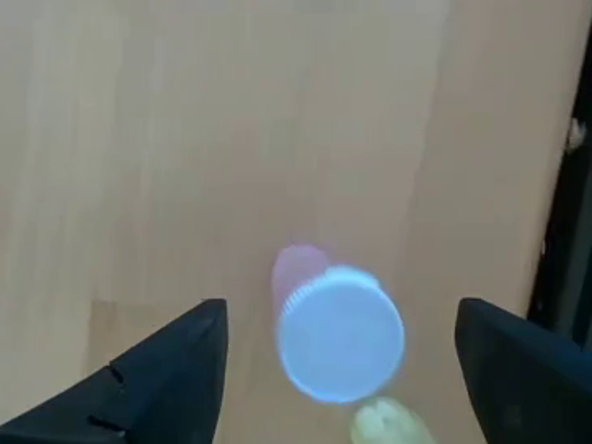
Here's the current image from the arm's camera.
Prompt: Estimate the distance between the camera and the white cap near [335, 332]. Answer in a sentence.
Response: I'd estimate 11.1 centimeters.

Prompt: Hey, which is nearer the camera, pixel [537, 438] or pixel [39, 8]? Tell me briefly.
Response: Closer: pixel [537, 438]

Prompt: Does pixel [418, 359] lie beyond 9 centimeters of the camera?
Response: yes

